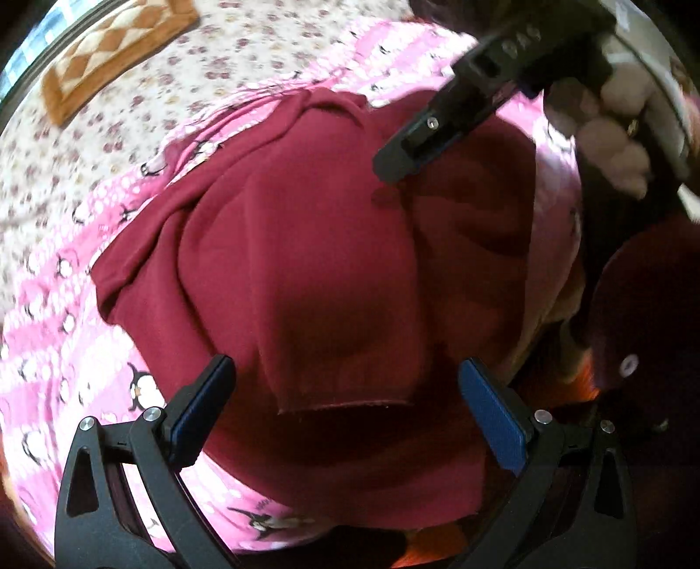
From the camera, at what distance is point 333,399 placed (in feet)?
0.43

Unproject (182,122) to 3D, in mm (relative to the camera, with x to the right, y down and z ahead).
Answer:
(-322, -321, 381)

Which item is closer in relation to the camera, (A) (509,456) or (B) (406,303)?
(A) (509,456)

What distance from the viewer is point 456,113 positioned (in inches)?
3.58

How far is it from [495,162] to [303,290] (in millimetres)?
179

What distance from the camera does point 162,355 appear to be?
14.5 centimetres

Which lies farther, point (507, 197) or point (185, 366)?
point (507, 197)

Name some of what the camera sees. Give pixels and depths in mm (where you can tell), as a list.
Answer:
- dark red garment (306,263): 159 mm
- floral spread (131,110)
- orange checked cushion (110,48)
- pink penguin blanket (53,350)

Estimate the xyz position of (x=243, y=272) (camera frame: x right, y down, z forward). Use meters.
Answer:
(-0.067, -0.009, 0.166)

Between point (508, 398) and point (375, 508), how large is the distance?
0.309 feet

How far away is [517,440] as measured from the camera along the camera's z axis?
0.06 m

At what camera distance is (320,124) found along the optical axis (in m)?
0.22

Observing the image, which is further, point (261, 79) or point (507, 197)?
point (261, 79)

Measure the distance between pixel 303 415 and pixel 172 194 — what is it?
0.880ft

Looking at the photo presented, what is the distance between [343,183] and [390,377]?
12.9 cm

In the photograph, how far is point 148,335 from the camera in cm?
15.7

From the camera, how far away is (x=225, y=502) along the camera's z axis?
120mm

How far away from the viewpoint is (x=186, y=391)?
7.9cm
